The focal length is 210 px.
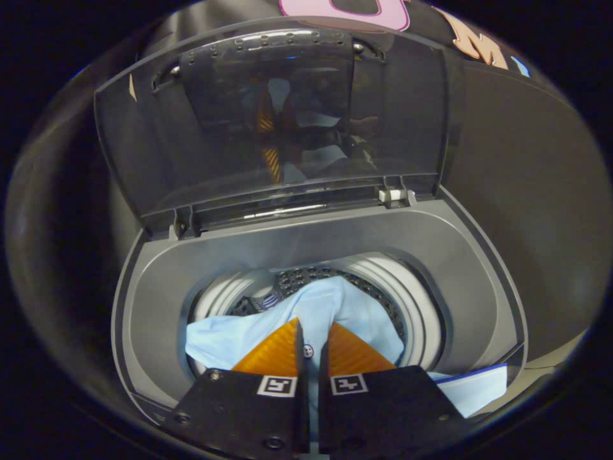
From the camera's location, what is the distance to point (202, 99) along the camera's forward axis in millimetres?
118

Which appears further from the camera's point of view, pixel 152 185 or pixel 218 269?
pixel 218 269

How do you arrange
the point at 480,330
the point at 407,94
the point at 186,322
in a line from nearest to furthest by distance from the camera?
the point at 480,330 < the point at 407,94 < the point at 186,322

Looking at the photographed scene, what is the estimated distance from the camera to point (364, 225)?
0.19 metres

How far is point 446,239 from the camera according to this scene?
173 millimetres

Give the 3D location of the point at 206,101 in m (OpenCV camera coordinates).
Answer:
(-0.080, -0.117, 0.120)

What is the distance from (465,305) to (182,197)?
0.952ft

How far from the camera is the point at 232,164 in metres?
0.17

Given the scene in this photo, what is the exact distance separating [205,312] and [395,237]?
224 mm

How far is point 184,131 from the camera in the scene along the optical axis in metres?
0.13

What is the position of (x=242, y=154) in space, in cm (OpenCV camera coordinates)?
(-5.4, -7.4, 16.1)

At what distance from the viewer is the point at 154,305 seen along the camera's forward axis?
0.15m

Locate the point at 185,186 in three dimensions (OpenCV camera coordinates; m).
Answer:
(-0.112, -0.047, 0.167)

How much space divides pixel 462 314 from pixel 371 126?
0.708 feet

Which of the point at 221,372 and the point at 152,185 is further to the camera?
the point at 152,185

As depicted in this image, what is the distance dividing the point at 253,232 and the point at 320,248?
0.222 feet

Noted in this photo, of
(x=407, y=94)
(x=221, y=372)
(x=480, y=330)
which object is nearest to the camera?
(x=221, y=372)

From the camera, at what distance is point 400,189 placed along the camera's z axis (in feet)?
0.63

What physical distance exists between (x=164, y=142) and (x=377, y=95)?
18.8 cm

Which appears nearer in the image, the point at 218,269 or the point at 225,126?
the point at 225,126

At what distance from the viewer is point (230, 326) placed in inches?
6.44

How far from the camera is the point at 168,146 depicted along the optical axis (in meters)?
0.14

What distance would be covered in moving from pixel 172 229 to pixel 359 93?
22.2 centimetres
